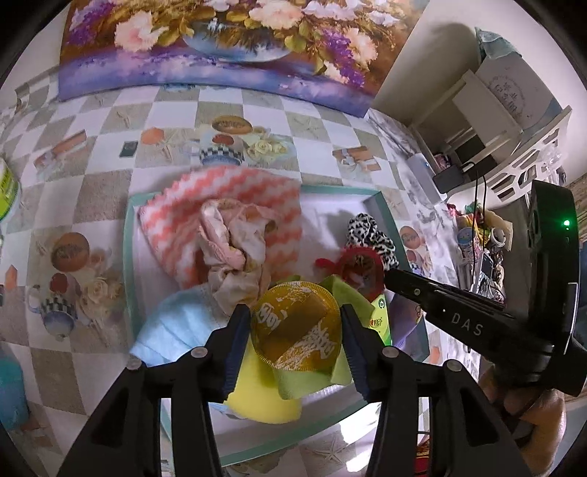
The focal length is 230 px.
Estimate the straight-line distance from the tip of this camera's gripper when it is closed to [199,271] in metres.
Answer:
0.073

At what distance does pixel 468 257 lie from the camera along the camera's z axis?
387 mm

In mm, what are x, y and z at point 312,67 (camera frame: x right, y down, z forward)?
(33, -306, 280)

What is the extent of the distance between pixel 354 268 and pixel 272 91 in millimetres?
314

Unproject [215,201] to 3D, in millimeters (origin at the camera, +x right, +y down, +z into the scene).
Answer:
(-58, -38, 162)

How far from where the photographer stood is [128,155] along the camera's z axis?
18.4 cm

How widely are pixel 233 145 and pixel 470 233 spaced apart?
0.506 metres

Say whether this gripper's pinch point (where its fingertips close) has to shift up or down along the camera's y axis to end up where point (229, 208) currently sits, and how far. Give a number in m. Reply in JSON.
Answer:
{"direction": "up", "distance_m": 0.066}

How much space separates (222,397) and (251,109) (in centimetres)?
33.4

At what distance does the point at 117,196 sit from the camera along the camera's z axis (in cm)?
17.0

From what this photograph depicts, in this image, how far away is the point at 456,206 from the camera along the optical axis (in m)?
0.452

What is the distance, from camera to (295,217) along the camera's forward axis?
0.656 feet

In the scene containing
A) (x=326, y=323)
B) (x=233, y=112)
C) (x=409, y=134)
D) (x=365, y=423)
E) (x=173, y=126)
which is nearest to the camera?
(x=326, y=323)

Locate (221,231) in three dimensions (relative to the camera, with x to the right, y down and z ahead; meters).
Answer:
(-0.046, -0.013, 0.139)

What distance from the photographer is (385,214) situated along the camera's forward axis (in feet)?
0.904

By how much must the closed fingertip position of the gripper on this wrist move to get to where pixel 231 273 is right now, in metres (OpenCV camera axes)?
(-0.039, -0.021, 0.010)

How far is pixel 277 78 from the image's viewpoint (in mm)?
286

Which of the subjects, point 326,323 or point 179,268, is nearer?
point 326,323

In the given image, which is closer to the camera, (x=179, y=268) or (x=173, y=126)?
(x=179, y=268)

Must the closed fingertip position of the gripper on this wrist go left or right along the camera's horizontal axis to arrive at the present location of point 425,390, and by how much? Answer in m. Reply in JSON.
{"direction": "right", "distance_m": 0.048}

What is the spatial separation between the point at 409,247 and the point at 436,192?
177mm

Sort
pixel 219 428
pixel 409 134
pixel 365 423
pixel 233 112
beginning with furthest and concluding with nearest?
pixel 409 134 > pixel 233 112 > pixel 365 423 > pixel 219 428

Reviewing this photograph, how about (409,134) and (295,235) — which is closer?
(295,235)

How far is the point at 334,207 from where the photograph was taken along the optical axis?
0.270 m

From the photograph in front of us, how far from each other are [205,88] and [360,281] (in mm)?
342

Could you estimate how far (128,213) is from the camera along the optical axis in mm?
145

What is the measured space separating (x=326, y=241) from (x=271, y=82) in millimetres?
278
